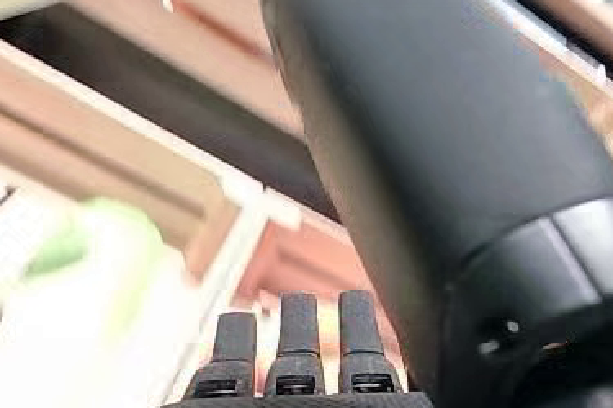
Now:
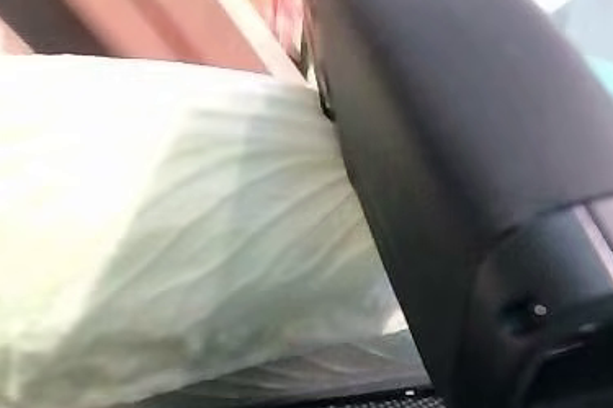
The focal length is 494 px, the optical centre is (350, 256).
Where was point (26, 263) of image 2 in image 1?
out of view
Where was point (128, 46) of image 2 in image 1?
hidden
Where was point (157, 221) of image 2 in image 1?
out of view
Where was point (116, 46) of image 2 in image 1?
hidden
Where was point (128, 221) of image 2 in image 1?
out of view
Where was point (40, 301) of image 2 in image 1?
out of view
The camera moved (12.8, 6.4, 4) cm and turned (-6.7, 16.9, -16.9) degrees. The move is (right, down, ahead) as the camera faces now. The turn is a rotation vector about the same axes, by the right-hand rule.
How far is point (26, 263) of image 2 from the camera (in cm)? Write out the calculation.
In image 1: out of view, so can't triangulate
Depth ≈ 8.5 cm
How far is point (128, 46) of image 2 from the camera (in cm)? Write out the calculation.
In image 1: hidden, so can't triangulate
Depth ≈ 44.9 cm
